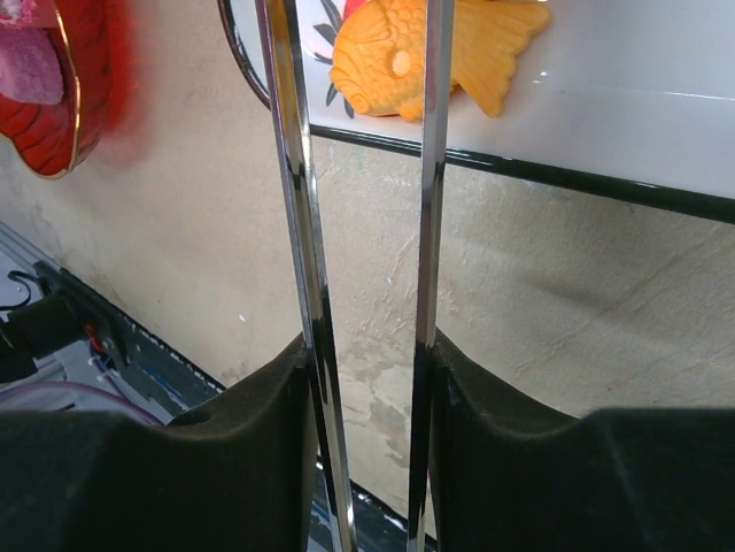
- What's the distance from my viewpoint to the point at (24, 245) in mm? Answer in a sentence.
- Relative to the camera, the point at (24, 245) sits at a depth of 607 mm.
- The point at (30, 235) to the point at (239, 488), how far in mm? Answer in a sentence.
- The segment joining the point at (30, 235) and the point at (239, 488) has a length of 670 mm.
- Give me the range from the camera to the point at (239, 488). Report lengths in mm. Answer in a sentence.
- The distance from the camera to the point at (239, 488) is 57 mm.
